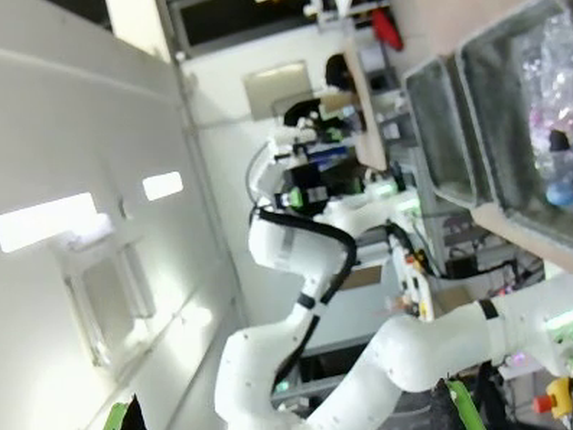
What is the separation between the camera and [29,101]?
282.9cm

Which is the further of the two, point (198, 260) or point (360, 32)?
point (360, 32)

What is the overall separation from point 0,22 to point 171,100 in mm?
3072

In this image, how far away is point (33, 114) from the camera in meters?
2.84

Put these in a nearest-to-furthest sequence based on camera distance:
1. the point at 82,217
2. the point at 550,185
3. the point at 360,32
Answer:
1. the point at 550,185
2. the point at 82,217
3. the point at 360,32

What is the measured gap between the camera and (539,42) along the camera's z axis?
51.7 cm

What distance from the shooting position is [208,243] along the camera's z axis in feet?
18.25

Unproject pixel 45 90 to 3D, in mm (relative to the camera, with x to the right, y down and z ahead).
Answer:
(-1517, -819, 3065)

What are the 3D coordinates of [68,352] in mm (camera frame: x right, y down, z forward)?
(-1115, 690, 2479)

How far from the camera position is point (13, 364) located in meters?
2.04

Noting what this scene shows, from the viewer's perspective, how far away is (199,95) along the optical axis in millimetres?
6143

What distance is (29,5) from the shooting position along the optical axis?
10.151 feet

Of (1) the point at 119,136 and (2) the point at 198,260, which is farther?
(2) the point at 198,260

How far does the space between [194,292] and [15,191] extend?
94.56 inches

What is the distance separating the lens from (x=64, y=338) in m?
2.48

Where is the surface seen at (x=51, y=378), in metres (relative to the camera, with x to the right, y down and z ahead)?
(-1.120, 0.764, 2.257)

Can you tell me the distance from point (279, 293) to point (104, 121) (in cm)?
290.3

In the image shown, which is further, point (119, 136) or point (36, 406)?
point (119, 136)

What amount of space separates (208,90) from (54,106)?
10.389 ft

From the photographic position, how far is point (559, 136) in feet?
1.56

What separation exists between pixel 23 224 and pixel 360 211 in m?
1.67

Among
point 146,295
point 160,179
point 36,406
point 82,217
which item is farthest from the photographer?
point 160,179

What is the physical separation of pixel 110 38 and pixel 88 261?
2.43 metres
